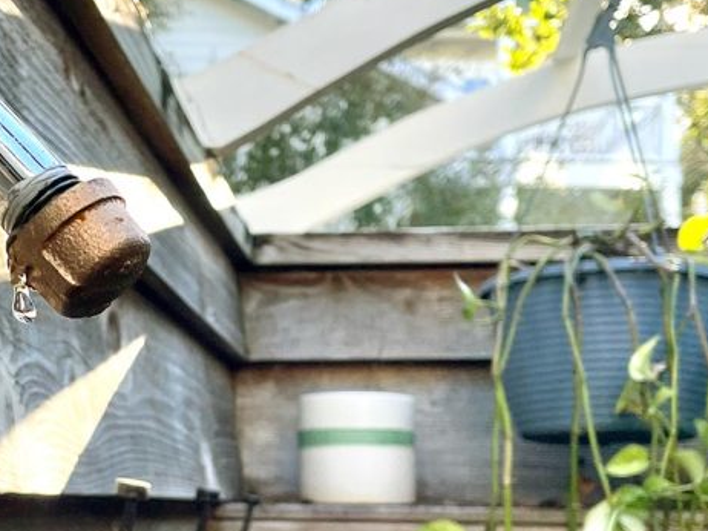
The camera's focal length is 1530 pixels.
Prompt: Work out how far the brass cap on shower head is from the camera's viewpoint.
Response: 14.5 in or so.

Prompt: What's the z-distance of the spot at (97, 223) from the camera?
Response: 14.6 in, roughly.

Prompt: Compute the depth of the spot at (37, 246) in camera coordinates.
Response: 14.5 in, roughly.

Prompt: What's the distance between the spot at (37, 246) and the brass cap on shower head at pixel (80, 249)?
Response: Roughly 0.4 in.

